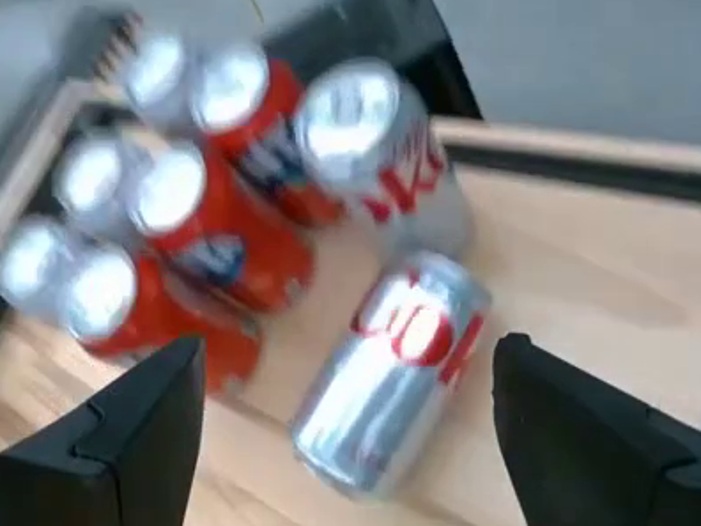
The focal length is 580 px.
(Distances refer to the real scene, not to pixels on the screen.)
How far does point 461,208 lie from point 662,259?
0.351ft

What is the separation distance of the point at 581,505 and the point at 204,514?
385 millimetres

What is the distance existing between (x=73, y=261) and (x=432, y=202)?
0.704ft

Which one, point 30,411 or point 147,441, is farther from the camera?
point 30,411

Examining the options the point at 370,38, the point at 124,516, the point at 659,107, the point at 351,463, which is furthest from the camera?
the point at 659,107

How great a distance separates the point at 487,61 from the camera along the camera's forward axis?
1545 millimetres

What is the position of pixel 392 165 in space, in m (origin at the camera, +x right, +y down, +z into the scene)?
(0.019, -0.047, 0.283)

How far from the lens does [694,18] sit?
1343 millimetres

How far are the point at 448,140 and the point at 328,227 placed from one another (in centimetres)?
10.5

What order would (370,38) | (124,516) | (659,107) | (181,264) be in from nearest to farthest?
(124,516), (181,264), (370,38), (659,107)

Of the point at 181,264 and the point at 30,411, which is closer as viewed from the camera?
the point at 181,264

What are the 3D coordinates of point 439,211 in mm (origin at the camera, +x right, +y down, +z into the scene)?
(49, -29, 330)

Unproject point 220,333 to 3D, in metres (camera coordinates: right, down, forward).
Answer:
(-0.083, 0.045, 0.359)

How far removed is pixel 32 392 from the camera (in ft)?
1.766

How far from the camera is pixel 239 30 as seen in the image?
83.28 inches

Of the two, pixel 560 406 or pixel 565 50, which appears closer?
pixel 560 406

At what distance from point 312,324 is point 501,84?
4.203 ft

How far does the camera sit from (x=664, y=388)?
0.920 ft

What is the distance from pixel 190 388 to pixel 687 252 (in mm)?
294

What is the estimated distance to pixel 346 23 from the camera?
982 millimetres

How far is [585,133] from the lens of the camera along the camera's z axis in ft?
4.381

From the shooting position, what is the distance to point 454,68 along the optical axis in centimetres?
92.2

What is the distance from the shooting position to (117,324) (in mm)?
296
